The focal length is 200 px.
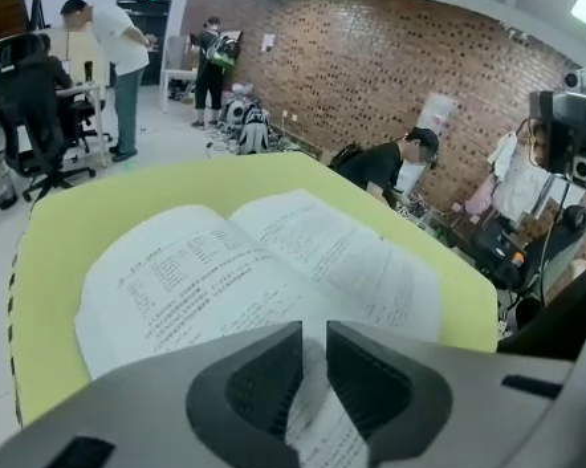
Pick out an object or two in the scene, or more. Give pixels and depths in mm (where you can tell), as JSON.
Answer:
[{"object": "red brick wall", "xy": [375, 65], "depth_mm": 1888}, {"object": "leaf", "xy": [328, 450]}]

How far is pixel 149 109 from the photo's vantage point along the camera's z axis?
2.962 meters

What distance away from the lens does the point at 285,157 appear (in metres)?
0.500

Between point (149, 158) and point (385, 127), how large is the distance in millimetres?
2698

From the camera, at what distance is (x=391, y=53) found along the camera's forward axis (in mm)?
1695

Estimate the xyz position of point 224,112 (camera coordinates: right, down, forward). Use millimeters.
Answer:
(-1277, -2184, 3221)

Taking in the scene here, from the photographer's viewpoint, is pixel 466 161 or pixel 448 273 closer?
pixel 448 273

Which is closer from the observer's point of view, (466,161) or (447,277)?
(447,277)

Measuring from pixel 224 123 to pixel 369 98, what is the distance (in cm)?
234.3

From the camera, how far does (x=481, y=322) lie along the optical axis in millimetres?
226

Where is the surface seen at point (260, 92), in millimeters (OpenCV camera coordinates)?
(-674, -2695, 3328)

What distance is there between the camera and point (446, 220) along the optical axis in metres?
1.999

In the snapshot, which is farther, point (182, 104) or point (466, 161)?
point (182, 104)

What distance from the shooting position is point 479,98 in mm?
1285

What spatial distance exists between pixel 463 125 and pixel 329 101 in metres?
1.809

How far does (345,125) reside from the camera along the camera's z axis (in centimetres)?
251.0

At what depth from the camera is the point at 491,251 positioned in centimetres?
105.8

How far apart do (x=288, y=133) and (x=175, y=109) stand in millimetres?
2290
